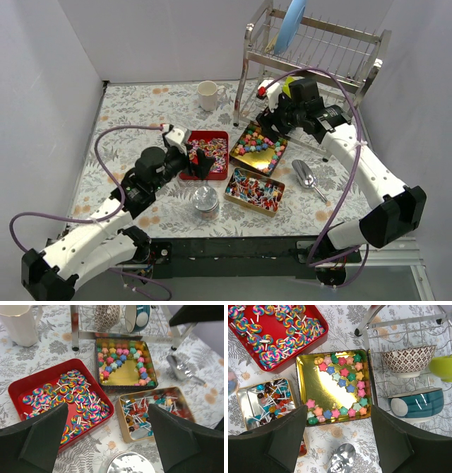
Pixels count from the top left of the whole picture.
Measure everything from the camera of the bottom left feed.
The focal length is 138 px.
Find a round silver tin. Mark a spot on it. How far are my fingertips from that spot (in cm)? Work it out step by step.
Where the fingertips would meet: pixel (107, 406), depth: about 14.9 cm
Round silver tin: pixel (129, 464), depth: about 22.9 cm
Ahead = object depth - fingertip depth = 22.9 - 14.9 = 8.0 cm
Right of the fingertips: about 3.6 cm
Down from the fingertips: about 10.7 cm
Total distance = sqrt(ahead^2 + right^2 + down^2) = sqrt(8.0^2 + 3.6^2 + 10.7^2) = 13.8 cm
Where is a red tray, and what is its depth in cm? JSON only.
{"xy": [21, 387], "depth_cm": 33.2}
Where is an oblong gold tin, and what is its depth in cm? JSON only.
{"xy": [122, 420], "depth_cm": 33.9}
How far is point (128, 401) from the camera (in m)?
0.385
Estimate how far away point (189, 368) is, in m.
0.511
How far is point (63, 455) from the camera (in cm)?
31.0
